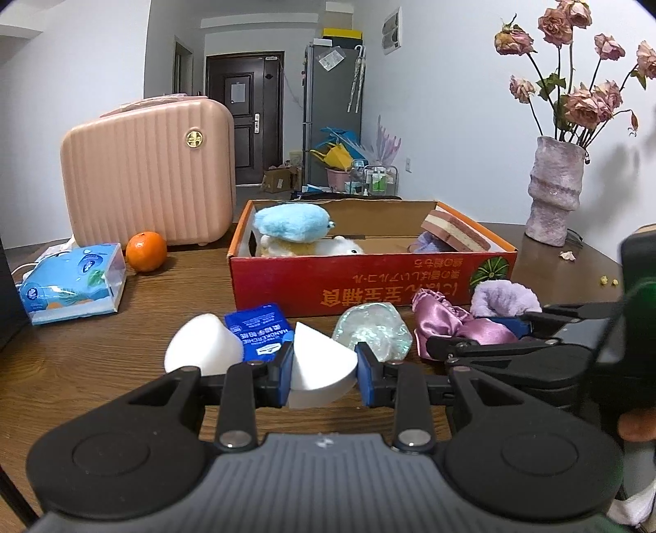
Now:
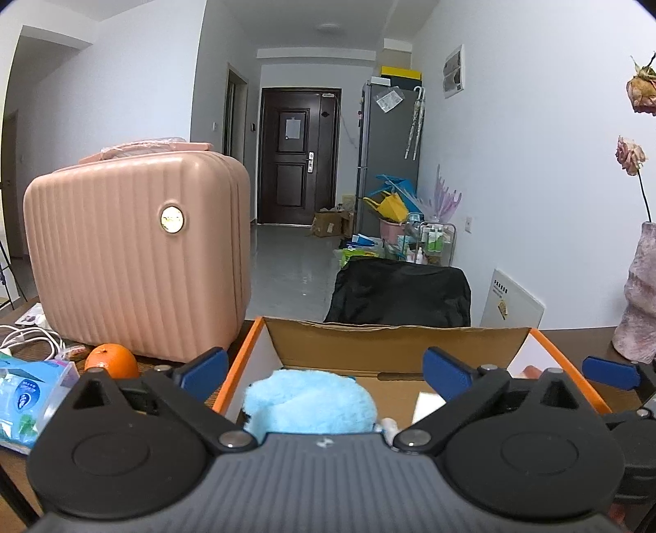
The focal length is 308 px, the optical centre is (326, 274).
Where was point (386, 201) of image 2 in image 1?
[332, 152]
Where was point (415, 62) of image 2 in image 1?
[356, 23]
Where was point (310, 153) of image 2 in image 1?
[256, 114]
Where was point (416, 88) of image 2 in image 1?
[357, 47]
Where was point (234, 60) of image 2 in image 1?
[180, 33]
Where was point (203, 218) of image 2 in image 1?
[215, 136]
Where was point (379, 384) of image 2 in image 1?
hidden
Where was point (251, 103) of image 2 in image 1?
[196, 72]
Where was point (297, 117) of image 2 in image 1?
[242, 81]
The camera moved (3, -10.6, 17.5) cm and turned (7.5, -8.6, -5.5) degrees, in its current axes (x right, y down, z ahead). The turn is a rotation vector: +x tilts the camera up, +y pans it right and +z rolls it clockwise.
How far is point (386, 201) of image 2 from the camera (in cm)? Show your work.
In image 1: (332, 152)
Lens distortion: too large to triangulate
Depth by eye ≈ 244.2 cm
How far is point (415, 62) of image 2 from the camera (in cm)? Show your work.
In image 1: (356, 23)
Lens distortion: too large to triangulate
Depth by eye ≈ 255.9 cm
